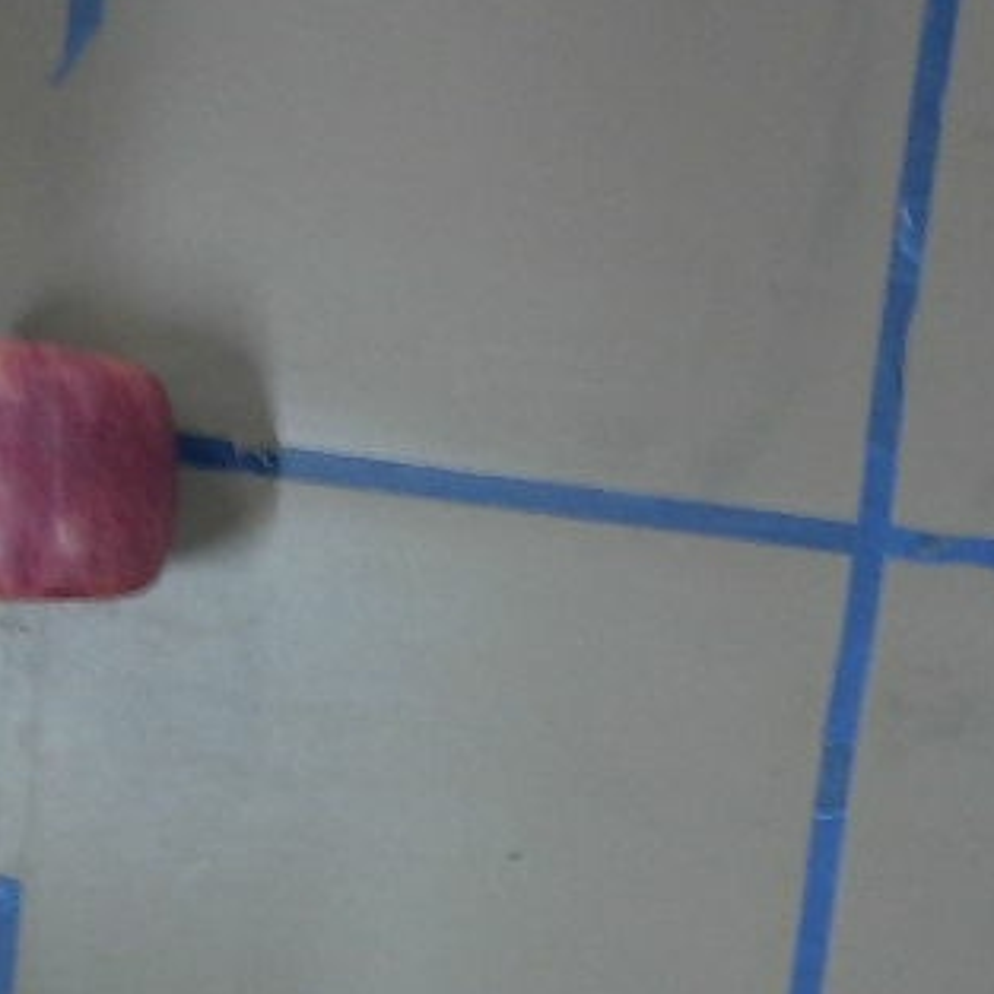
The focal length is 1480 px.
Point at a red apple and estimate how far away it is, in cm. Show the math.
Position in the image: (23, 452)
Edges: (19, 597), (34, 343)
Size in the image = √((34 - 19)² + (597 - 343)²) = 254 px
Actual size ≈ 6.5 cm
Depth = focal length · actual size / size in the image = 1480 · 6.5 / 254 = 37.9 cm
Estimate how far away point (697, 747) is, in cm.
44.4
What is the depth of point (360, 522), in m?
0.437
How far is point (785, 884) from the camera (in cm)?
44.8
